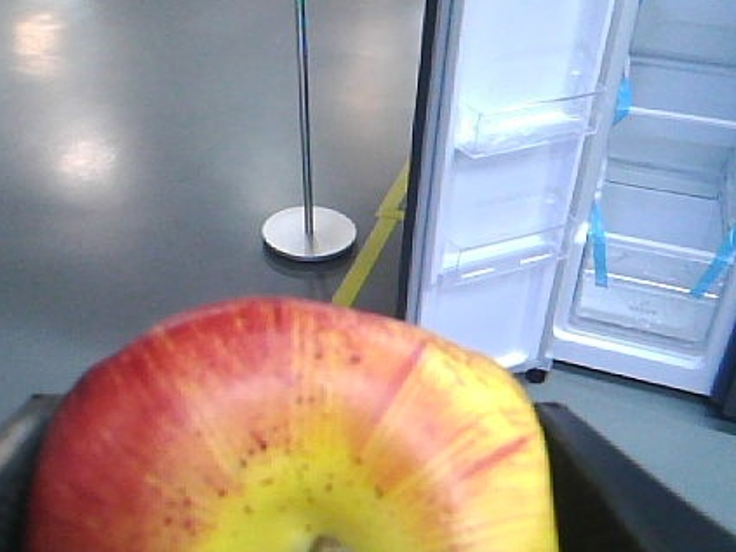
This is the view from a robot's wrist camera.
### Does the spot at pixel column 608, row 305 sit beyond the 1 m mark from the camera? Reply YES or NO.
YES

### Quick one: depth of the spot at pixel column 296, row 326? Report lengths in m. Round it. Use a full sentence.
Seen from the camera, the spot at pixel column 296, row 326 lies at a depth of 0.1 m.

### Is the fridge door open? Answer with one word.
Yes

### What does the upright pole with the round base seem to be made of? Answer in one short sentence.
It seems to be made of shiny metal.

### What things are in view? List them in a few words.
Apple, gripper, fridge, pole stand, floor, yellow and blue tape

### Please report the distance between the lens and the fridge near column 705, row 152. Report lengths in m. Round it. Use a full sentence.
The distance between the lens and the fridge near column 705, row 152 is 2.1 m.

